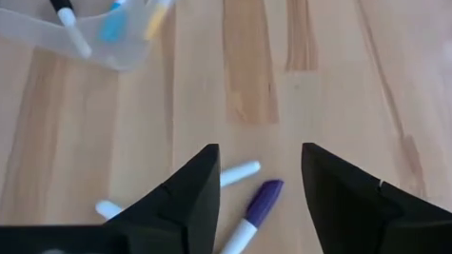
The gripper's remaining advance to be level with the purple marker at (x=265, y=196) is 4 in.
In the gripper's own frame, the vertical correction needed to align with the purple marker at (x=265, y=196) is 3 in down.
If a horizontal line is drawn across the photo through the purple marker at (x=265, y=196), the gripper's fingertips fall above it.
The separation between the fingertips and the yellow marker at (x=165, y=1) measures 9 in.
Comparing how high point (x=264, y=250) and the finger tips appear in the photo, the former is lower.
